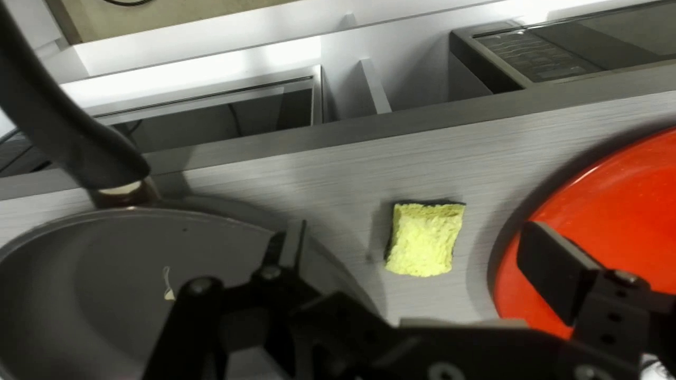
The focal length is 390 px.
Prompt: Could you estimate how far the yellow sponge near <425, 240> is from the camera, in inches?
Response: ~11.5 inches

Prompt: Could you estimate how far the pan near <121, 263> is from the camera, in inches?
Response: ~12.6 inches

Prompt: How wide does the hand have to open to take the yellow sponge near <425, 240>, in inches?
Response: ~2.0 inches

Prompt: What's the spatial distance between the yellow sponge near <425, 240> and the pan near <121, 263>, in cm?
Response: ~24.8 centimetres

